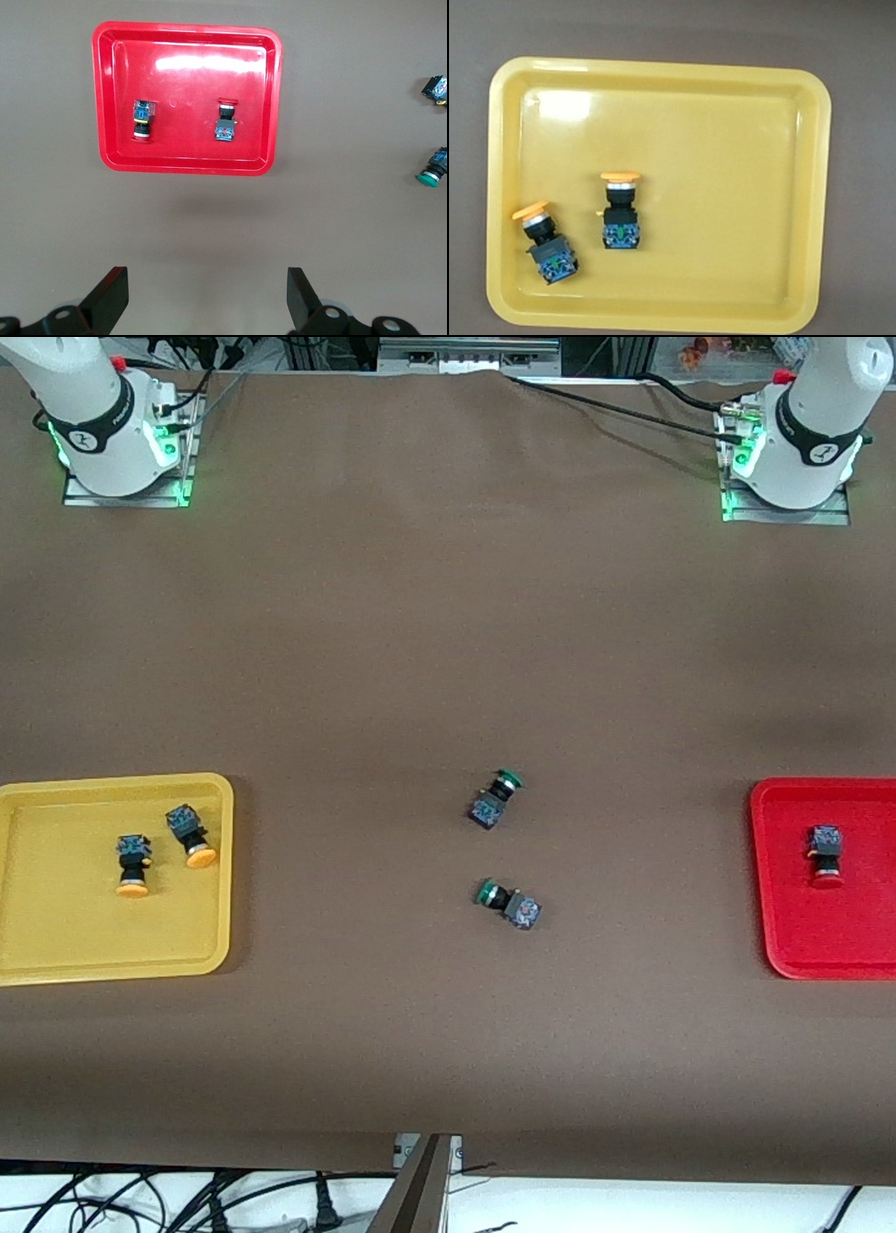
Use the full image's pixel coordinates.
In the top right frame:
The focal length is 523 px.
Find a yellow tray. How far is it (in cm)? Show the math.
Location: (725, 156)
Edges: (488, 189), (825, 204)
Apparent span = √((825 − 488)² + (204 − 189)²) = 337 px
Real span ≈ 34.0 cm
Distance from the camera = focal length × real span / apparent span = 523 × 34.0 / 337 = 52.8 cm
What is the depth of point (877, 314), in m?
0.56
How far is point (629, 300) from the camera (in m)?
0.55
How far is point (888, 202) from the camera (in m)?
0.55
